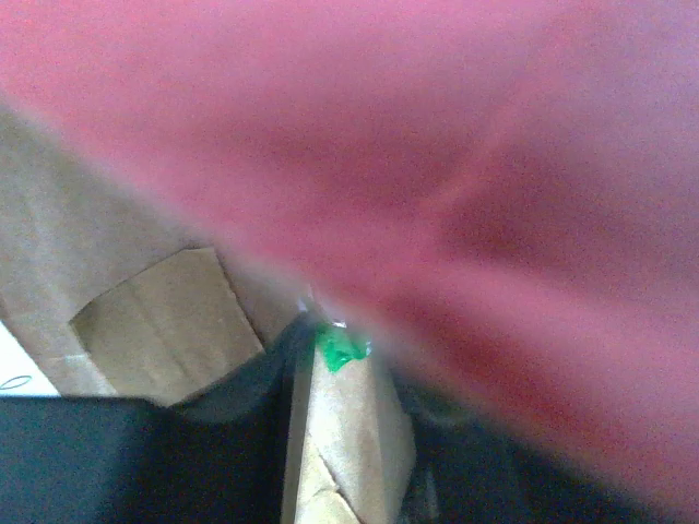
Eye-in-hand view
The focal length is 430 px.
**What's the straight distance from point (28, 299) over to point (267, 454) (millimetres)? A rough figure will do. Answer in JSON.**
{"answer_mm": 76}

**How far does the camera sit from point (289, 376) (millimetres)? A rough figure will do. Answer in JSON.**
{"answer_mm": 90}

**More than 200 millimetres between the camera and point (28, 299)? Answer in JSON.**
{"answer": false}

**checking depth order, point (156, 349) or point (267, 454) nearer the camera? Answer in JSON.**
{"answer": "point (267, 454)"}

**Next, the distance between point (89, 221) and point (156, 349). Report lengths in millimetres. A rough figure will do. Answer in JSON.**
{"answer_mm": 38}

**Tell me how far into the scene point (111, 306) sits, measured from the camera. Report lengths in millimetres. A rough figure will do. Answer in JSON.**
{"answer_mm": 108}

**Give the depth of point (161, 205) relative to the camera. Report lengths in millimetres. A rough figure will do. Answer in JSON.**
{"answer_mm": 113}

